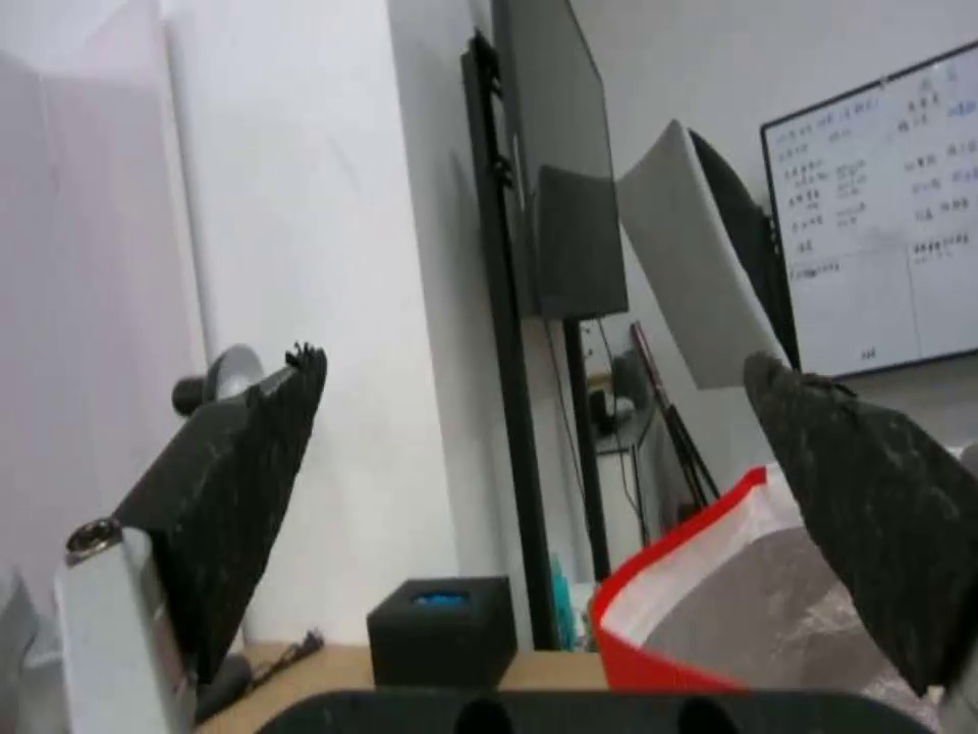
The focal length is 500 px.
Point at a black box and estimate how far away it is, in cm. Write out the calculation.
Position in the image: (443, 633)
Opposite edges: (369, 635), (515, 632)
Size in the image = √((515 - 369)² + (635 - 632)²) = 146 px
Actual size ≈ 22.7 cm
Depth = focal length × actual size / size in the image = 500 × 22.7 / 146 = 77.7 cm
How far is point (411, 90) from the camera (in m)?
0.890
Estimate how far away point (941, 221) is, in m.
2.180
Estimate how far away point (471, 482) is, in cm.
93.0
